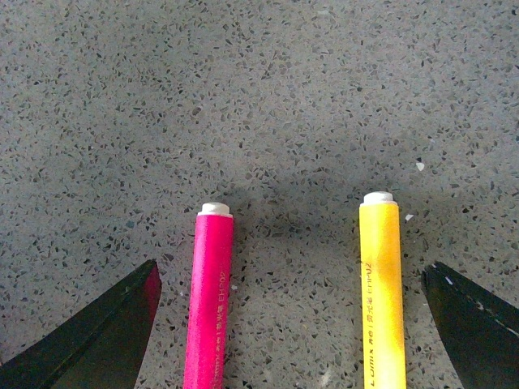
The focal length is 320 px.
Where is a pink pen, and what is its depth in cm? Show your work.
Position in the image: (213, 231)
Opposite edges: (191, 295), (227, 297)
Span in the image = √((227 - 191)² + (297 - 295)²) = 36 px
Physical span ≈ 1.4 cm
Depth = focal length · physical span / span in the image = 320 · 1.4 / 36 = 12.4 cm
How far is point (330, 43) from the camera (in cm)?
15.3
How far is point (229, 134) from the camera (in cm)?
14.9
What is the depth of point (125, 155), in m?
0.151
